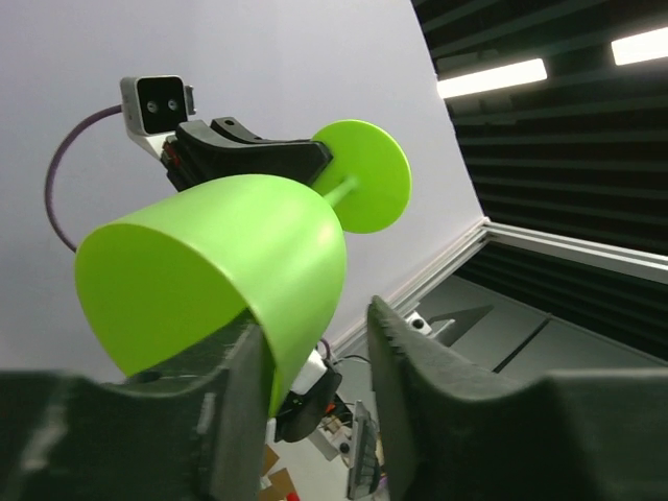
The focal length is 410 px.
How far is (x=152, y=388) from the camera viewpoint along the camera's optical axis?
6.6cm

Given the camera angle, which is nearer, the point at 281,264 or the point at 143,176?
the point at 281,264

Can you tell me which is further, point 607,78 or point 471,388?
point 607,78

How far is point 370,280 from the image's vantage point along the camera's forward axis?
0.885 metres

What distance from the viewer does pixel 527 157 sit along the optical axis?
101.39 inches

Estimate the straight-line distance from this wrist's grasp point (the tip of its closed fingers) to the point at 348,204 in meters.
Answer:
0.125

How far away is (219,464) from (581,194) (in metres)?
2.924

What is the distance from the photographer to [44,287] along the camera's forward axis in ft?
2.110

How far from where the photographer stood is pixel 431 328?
0.886 m

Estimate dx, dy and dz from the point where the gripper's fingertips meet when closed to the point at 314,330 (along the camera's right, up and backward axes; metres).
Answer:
(-0.003, -0.010, -0.007)

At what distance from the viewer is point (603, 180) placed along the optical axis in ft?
7.392

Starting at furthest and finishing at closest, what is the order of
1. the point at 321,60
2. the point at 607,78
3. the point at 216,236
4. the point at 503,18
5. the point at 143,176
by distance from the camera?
the point at 503,18
the point at 607,78
the point at 321,60
the point at 143,176
the point at 216,236

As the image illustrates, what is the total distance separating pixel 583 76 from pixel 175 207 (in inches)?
92.62

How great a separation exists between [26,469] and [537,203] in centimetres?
309.4

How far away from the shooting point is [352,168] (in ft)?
0.828

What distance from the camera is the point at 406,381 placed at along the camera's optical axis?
2.92 inches

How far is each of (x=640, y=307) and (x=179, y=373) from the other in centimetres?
309.7

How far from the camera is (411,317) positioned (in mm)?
873

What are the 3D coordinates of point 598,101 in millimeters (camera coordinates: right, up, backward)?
(1331, 740, -1978)

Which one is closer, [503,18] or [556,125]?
[503,18]

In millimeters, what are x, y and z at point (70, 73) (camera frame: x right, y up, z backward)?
(-381, 267, -602)

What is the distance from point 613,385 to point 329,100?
0.766 metres

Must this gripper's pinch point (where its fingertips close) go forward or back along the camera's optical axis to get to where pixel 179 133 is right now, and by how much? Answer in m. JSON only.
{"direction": "forward", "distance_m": 0.145}

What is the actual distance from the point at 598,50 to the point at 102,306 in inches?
91.34

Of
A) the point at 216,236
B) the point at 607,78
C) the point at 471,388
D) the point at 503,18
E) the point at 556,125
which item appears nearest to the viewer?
the point at 471,388

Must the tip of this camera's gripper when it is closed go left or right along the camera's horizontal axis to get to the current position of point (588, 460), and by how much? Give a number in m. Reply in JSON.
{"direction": "right", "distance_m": 0.021}

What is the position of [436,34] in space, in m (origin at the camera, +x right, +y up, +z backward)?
(0.678, 1.342, -2.499)
